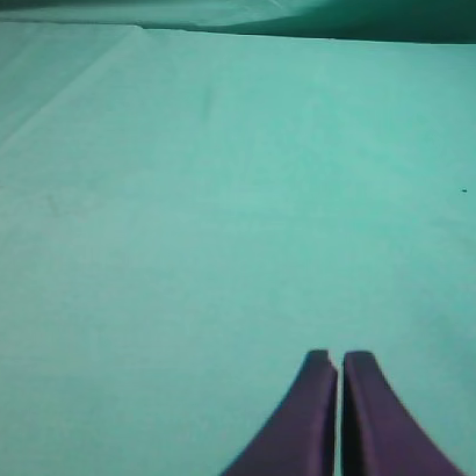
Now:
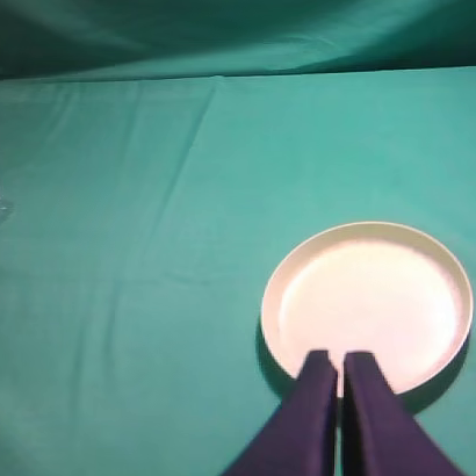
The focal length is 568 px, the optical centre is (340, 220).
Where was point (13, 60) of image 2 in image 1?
out of view
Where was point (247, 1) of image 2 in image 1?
out of view
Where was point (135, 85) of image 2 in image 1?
[34, 26]
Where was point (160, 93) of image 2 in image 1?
[62, 34]
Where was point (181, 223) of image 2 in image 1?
[40, 138]
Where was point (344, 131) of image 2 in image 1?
[273, 78]
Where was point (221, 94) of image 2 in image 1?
[134, 40]
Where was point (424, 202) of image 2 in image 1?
[361, 141]
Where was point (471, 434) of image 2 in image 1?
[401, 385]
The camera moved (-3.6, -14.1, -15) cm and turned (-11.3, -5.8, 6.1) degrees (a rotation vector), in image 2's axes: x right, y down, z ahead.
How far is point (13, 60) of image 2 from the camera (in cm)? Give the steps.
Same point in image 1: out of view, so can't triangulate
Estimated depth ~ 86.4 cm
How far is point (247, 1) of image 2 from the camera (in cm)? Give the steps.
Same point in image 1: out of view, so can't triangulate
Estimated depth ~ 74.4 cm
